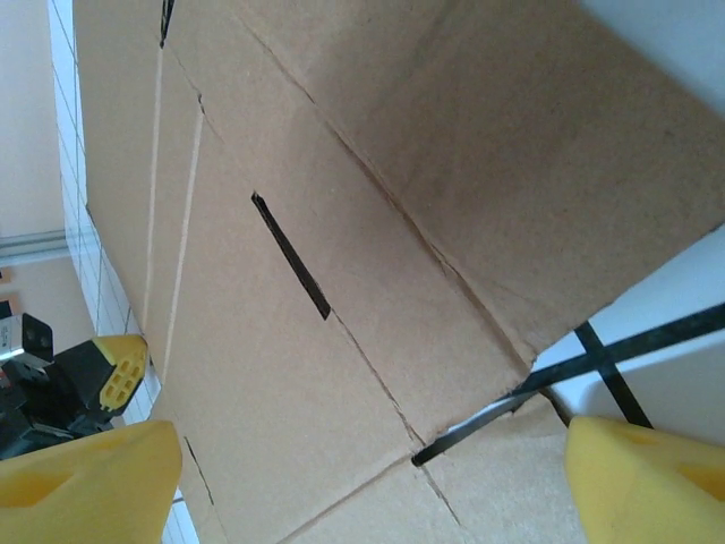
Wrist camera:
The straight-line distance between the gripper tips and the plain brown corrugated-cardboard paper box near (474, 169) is 6.3 cm.
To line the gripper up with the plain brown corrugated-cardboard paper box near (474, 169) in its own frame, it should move 2.3 cm to the right and 4.9 cm up.
